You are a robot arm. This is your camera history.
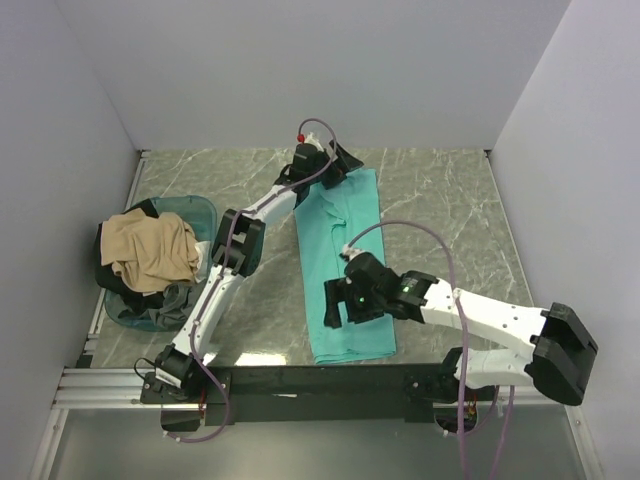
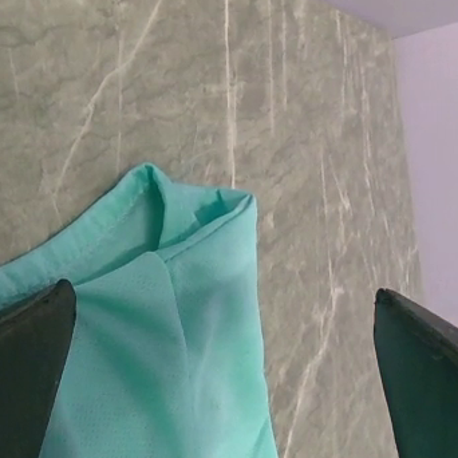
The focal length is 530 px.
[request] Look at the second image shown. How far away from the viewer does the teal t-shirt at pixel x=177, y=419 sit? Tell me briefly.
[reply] 17.2 cm or so.
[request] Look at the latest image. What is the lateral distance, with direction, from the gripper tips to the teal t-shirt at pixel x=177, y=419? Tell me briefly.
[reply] Probably 1.5 cm to the left.
